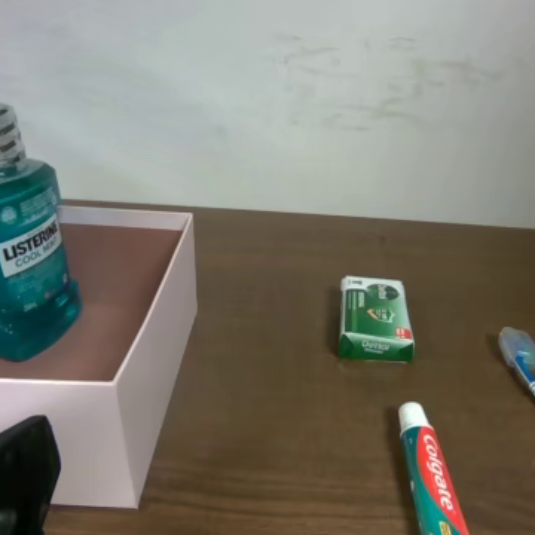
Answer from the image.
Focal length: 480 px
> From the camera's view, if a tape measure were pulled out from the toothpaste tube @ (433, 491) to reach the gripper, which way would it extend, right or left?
left
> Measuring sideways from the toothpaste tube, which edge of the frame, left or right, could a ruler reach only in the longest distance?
left
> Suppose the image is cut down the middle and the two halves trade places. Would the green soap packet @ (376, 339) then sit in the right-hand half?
no
